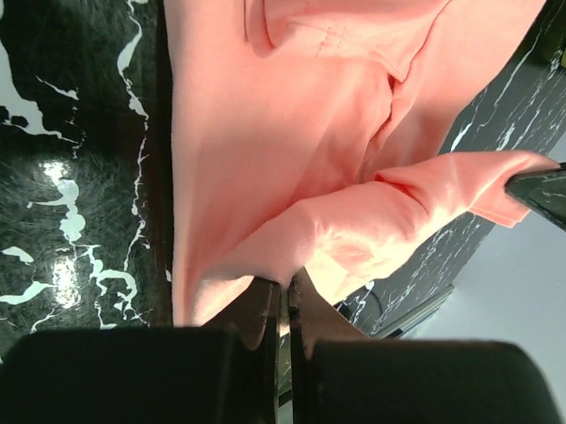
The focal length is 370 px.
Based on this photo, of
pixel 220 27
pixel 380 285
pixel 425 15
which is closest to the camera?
pixel 220 27

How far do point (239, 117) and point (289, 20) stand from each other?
0.039 meters

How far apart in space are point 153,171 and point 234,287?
0.056 meters

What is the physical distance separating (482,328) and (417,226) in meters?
0.771

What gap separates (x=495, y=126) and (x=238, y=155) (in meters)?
0.308

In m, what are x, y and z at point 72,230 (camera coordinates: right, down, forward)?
(-0.080, 0.007, 0.140)

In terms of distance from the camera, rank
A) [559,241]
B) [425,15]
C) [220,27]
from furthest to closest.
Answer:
[559,241], [425,15], [220,27]

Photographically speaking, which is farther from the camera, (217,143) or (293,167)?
(293,167)

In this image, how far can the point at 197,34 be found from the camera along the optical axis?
0.117 m

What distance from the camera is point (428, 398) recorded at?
0.098ft

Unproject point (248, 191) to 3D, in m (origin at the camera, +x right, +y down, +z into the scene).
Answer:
(-0.016, -0.009, 0.168)

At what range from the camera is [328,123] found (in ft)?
0.580

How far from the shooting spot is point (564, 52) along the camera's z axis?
1.131 feet

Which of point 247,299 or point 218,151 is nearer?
point 247,299

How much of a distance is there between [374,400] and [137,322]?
0.631ft

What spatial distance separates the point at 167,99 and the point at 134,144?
20mm

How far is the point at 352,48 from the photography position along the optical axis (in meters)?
0.155

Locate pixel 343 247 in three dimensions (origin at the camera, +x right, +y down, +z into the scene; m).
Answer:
(0.027, 0.016, 0.165)

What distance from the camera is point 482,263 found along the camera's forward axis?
0.759 meters

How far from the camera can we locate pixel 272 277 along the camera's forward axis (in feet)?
0.384

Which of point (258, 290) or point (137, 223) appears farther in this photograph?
point (137, 223)

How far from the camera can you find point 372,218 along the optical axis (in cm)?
16.5

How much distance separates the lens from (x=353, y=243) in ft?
0.533
